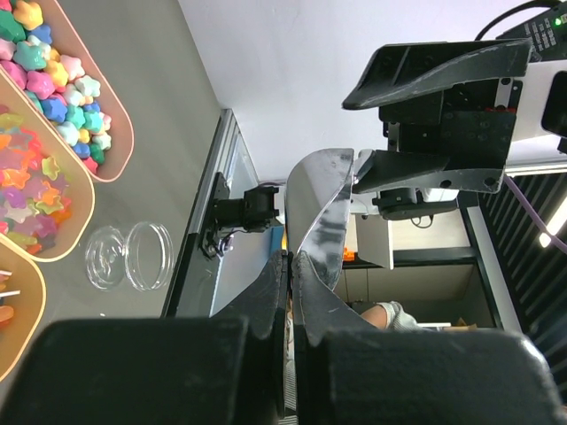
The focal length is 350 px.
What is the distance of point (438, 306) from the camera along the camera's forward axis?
433.9cm

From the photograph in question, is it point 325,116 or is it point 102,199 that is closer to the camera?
point 102,199

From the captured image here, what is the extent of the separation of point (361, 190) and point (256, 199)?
45.2 centimetres

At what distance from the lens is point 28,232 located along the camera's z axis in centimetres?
29.7

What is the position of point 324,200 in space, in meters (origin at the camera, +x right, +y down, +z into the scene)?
(0.017, -0.006, 0.158)

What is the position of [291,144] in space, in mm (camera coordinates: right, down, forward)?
(9, -197, 999)

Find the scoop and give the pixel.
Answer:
(321, 212)

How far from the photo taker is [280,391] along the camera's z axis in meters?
0.065

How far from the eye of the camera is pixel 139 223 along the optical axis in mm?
482

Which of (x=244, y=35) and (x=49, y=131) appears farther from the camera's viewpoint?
(x=244, y=35)

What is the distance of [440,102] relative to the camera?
0.838ft

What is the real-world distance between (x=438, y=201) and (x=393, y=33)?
1.287ft

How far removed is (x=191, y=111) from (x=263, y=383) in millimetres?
687

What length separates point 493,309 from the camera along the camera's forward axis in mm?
3657

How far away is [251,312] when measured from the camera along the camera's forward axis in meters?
0.081

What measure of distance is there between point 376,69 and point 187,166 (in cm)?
47.1

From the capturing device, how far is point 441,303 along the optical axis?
14.245 feet

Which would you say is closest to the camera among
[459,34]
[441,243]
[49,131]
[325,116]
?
[49,131]
